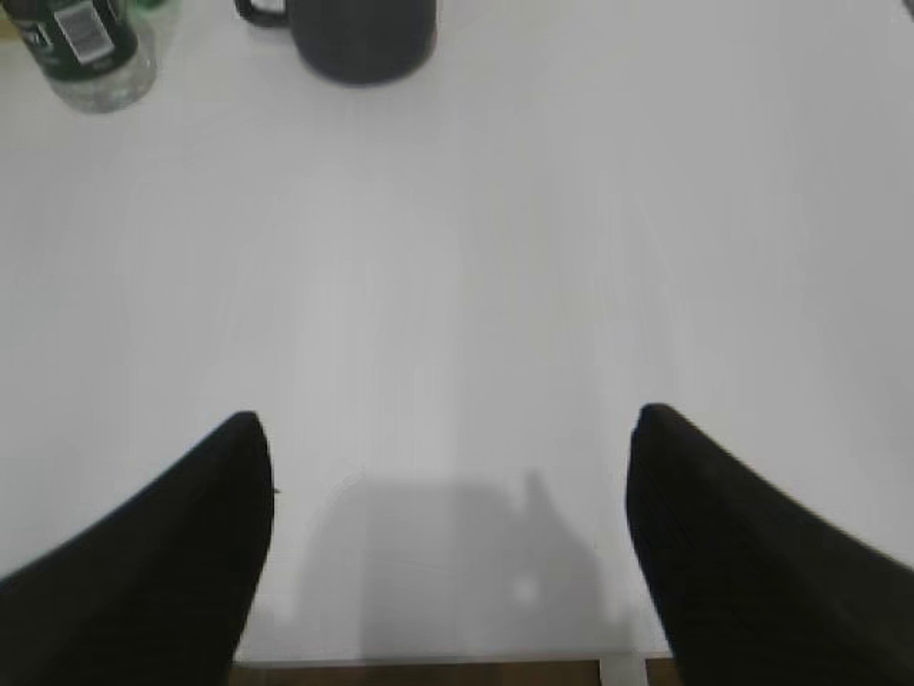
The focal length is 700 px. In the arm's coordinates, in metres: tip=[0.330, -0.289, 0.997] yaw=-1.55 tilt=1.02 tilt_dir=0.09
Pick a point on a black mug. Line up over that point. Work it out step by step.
Black mug: at (357, 42)
Going straight down, the gripper lands at: (496, 636)
Offset right in the picture ≈ -0.062 m
Offset up in the picture ≈ 0.297 m
Picture right, in the arm's axes = (cos(yaw), sin(yaw)) = (cos(-1.55), sin(-1.55)) = (0.021, -1.000)
Picture up, in the arm's axes = (-sin(yaw), cos(yaw)) = (1.000, 0.021)
Move = offset right × picture right + offset up × picture up = -0.062 × (0.021, -1.000) + 0.297 × (1.000, 0.021) = (0.296, 0.068) m
Target = tip + move = (0.330, -0.289) + (0.296, 0.068) = (0.626, -0.221) m
Distance to move = √(0.296² + 0.068²) = 0.304 m
Lined up before the move (within 0.02 m)? 0.304 ≥ 0.02, so no
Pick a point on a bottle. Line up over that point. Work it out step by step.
Bottle: at (87, 49)
Going straight down, the gripper lands at: (496, 636)
Offset right in the picture ≈ -0.192 m
Offset up in the picture ≈ 0.269 m
Picture right, in the arm's axes = (cos(yaw), sin(yaw)) = (cos(-1.55), sin(-1.55)) = (0.021, -1.000)
Picture up, in the arm's axes = (-sin(yaw), cos(yaw)) = (1.000, 0.021)
Move = offset right × picture right + offset up × picture up = -0.192 × (0.021, -1.000) + 0.269 × (1.000, 0.021) = (0.265, 0.198) m
Target = tip + move = (0.330, -0.289) + (0.265, 0.198) = (0.595, -0.091) m
Distance to move = √(0.265² + 0.198²) = 0.331 m
Lined up before the move (within 0.02 m)? 0.331 ≥ 0.02, so no
